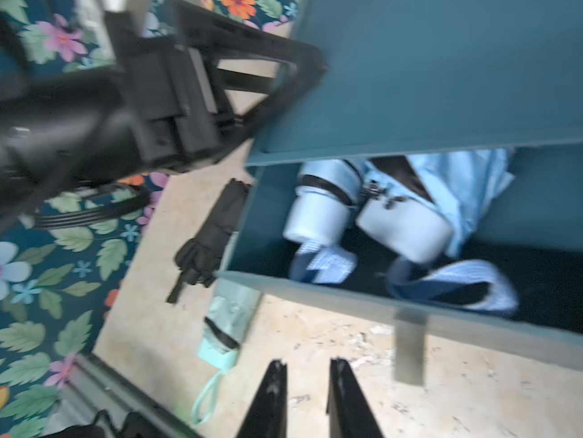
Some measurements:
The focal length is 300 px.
[request] Can you tell how far the surface at (93,105) is from the camera (mm)? A rough figure will do.
[reply] It's roughly 134 millimeters from the lens.
[request] The surface at (158,403) and the surface at (299,198): which one is nearer to the camera?
[reply] The surface at (299,198) is closer to the camera.
[request] How much deeper does the surface at (45,241) sit in the image than the surface at (446,166) (mm)? A rough figure will do.
[reply] The surface at (45,241) sits 416 millimeters further back.
[request] What's the depth to the surface at (57,244) (mm)? A rough figure will do.
[reply] The camera is 564 millimeters from the surface at (57,244).
[request] How far does the surface at (131,124) lie from the point of view of this shot (mm)? A rough figure will do.
[reply] About 128 millimeters from the camera.
